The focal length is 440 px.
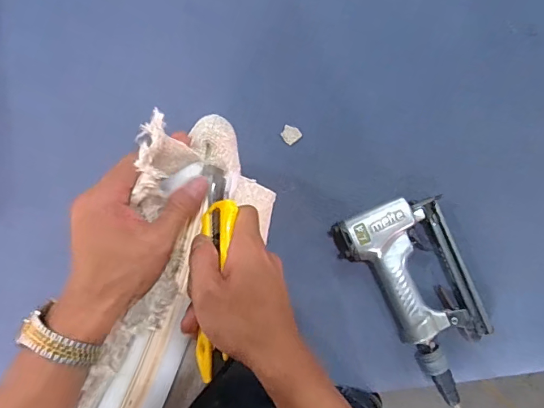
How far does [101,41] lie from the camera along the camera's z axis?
25.16 inches

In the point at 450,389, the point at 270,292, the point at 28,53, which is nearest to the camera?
the point at 270,292

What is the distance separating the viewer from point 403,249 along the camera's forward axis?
509mm

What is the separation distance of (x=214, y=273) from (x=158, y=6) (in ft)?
1.48

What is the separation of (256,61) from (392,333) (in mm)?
398

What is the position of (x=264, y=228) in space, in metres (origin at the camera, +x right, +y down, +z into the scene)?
(-0.005, 0.026, 0.472)

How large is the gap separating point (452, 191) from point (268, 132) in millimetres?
248

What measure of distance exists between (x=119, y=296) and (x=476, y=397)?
120.9 centimetres

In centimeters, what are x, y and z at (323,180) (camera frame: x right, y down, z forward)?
(6.9, -3.0, 55.3)

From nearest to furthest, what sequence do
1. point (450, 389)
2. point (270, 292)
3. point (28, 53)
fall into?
point (270, 292) < point (450, 389) < point (28, 53)

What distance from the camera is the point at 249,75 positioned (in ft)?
1.96

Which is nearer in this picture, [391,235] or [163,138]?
[163,138]

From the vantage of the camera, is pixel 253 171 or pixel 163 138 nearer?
pixel 163 138

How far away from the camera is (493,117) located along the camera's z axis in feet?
1.74

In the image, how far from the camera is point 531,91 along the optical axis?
0.52 metres

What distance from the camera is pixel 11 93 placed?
0.64 m

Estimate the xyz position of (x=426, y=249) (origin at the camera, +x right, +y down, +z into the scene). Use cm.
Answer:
(19.5, 5.7, 52.4)

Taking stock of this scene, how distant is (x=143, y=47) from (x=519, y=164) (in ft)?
1.75

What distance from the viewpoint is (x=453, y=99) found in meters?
0.54

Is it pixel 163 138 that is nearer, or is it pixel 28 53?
pixel 163 138

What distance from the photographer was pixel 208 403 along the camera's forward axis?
450mm

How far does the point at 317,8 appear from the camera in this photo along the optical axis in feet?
1.83

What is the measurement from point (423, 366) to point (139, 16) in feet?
1.96
